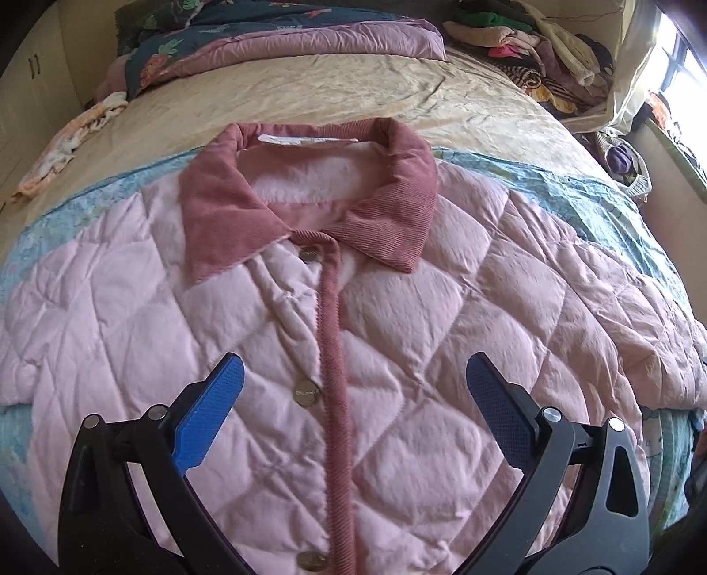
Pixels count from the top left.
distance from camera to pixel x=518, y=157? Measure in metres. Leave out the unit. Answer: 0.340
Any idea how far pixel x=570, y=262 is from pixel x=169, y=282? Measure in metres. Leave out the unit. Answer: 0.331
What depth would a depth sensor at the camera report for pixel x=290, y=410? Measure in metres. Leave out the unit. Answer: 0.132
Judging from the image, how far is pixel x=290, y=410 from pixel x=540, y=247? Measure in metres. Leave out the unit. Answer: 0.228
Find the depth of pixel x=540, y=247. Measure in metres. Leave out the unit. Answer: 0.195
Based on this photo, what's the distance between pixel x=408, y=123 and pixel x=322, y=423? Measure in metres. Leave out the unit. Answer: 0.398
